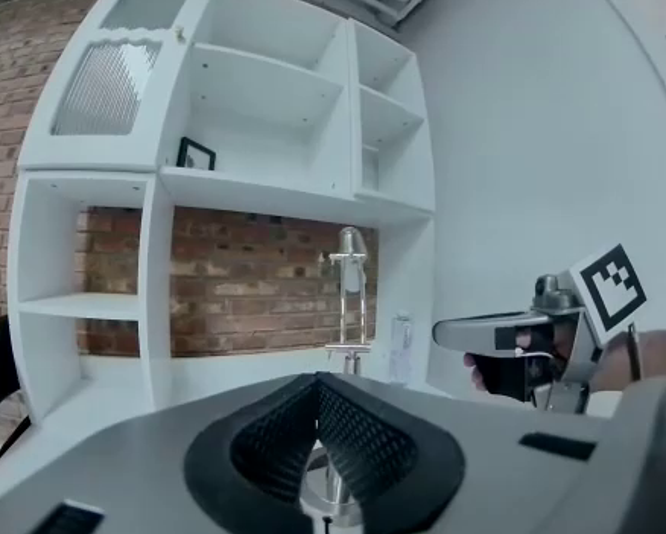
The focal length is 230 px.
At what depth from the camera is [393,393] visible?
87 millimetres

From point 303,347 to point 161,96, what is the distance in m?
0.80

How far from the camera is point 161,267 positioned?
1.375ft

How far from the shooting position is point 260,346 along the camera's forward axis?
0.70 metres

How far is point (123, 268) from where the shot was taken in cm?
50.0

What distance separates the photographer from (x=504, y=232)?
29.15 inches

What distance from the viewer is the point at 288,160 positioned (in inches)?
26.53

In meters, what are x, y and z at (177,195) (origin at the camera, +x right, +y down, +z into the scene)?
(-0.353, -0.162, 0.438)

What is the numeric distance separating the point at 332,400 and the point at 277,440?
0.03 metres

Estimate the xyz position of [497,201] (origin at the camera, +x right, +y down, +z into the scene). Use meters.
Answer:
(0.619, -0.235, 0.753)

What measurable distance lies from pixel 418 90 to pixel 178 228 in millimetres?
887

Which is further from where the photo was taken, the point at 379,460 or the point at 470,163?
the point at 470,163

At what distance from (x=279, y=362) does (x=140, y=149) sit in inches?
25.38

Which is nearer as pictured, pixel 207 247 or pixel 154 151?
pixel 154 151

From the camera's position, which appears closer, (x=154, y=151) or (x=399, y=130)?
(x=154, y=151)

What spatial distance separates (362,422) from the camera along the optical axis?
2.85 inches

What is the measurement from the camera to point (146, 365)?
305mm

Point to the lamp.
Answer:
(347, 289)
